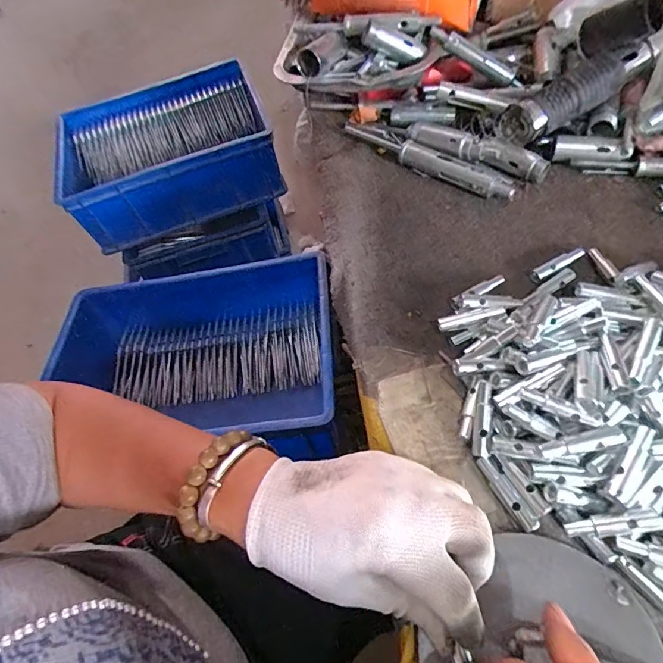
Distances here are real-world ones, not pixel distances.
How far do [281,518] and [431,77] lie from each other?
19.47 inches

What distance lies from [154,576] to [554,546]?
309mm

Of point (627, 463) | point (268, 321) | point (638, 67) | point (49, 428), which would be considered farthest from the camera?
point (268, 321)

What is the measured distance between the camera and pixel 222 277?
0.697 metres

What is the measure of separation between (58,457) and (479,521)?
0.292 metres

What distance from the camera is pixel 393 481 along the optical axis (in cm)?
24.9

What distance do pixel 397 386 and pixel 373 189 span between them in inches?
8.54

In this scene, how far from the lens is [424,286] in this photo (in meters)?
0.390

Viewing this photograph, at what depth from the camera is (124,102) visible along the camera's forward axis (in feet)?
3.009

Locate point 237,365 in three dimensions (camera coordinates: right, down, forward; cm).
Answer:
(-15.5, 5.6, 73.6)

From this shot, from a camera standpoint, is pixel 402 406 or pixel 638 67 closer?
pixel 402 406

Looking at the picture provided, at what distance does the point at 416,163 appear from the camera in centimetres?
45.7

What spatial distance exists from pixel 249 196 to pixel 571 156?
59.3 centimetres

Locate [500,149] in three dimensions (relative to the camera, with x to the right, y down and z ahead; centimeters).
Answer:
(16.8, -18.1, 44.1)

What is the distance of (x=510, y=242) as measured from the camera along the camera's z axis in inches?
16.06

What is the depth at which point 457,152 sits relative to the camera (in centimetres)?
44.8

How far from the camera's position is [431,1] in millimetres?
464

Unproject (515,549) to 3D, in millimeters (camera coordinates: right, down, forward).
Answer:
(110, 130, 265)

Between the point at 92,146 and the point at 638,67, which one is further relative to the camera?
the point at 92,146

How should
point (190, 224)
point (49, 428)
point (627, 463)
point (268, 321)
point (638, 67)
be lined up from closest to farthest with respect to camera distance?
1. point (627, 463)
2. point (49, 428)
3. point (638, 67)
4. point (268, 321)
5. point (190, 224)

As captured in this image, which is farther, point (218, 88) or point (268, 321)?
point (218, 88)

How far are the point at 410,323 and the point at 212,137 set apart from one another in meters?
0.756

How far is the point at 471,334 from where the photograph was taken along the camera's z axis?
1.142ft
